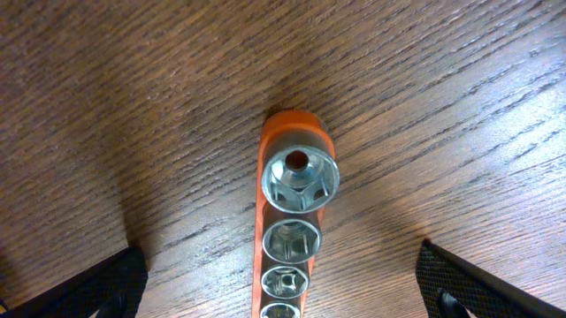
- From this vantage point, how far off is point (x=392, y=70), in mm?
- Depth: 68 mm.
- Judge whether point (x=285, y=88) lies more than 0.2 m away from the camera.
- No
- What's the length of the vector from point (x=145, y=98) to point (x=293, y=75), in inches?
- About 1.5 in apart.
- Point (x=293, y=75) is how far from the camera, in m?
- I'd say 0.068 m.
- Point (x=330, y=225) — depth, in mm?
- It's 89 mm away.
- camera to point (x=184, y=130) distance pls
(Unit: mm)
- Point (x=184, y=130) sits about 75 mm away.
